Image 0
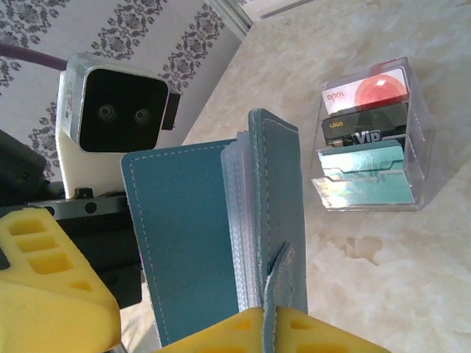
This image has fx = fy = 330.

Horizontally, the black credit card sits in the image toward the right.
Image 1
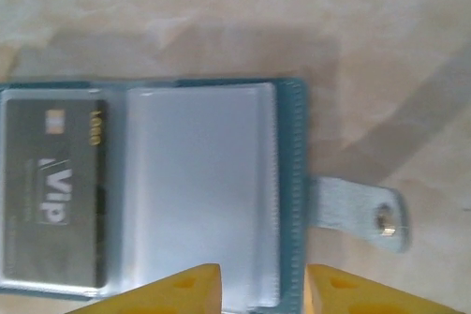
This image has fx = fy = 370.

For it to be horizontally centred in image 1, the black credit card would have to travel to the right.
